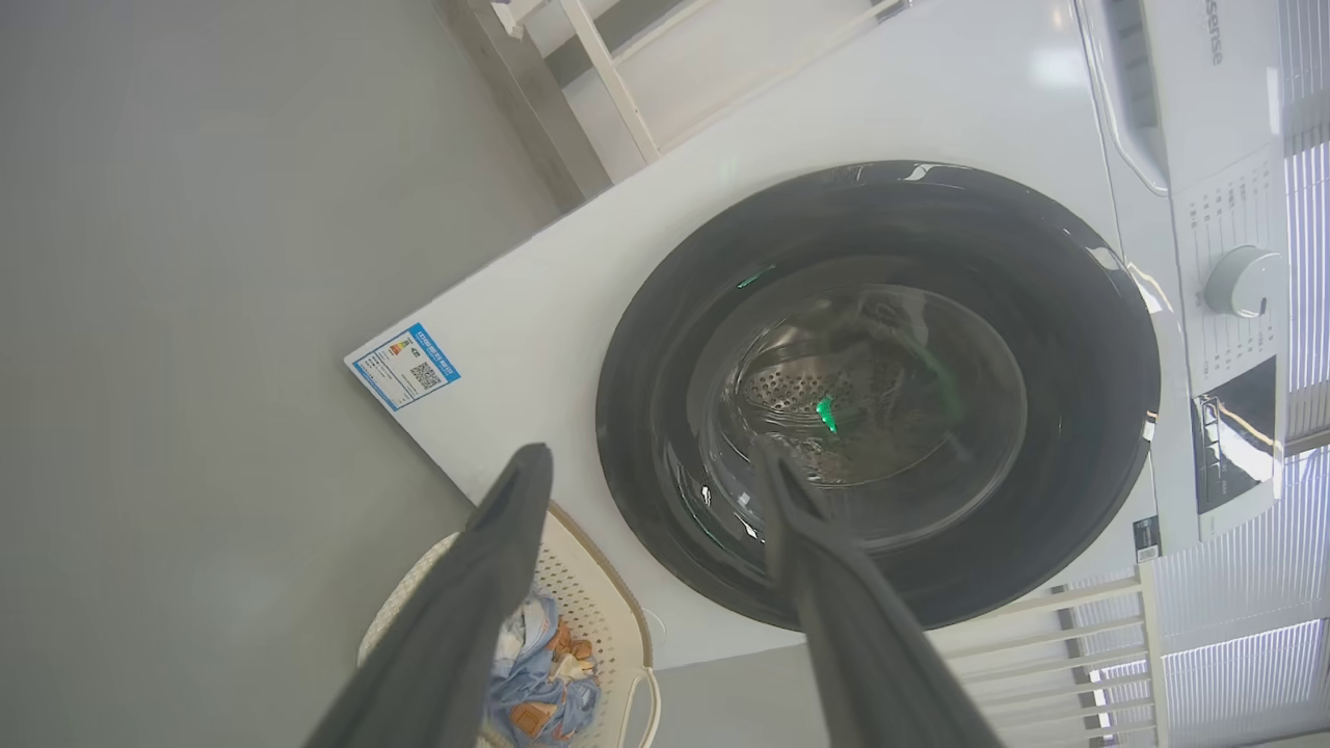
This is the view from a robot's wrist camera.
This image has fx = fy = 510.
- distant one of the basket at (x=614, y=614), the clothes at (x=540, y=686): The basket.
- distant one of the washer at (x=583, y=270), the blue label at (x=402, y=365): The blue label.
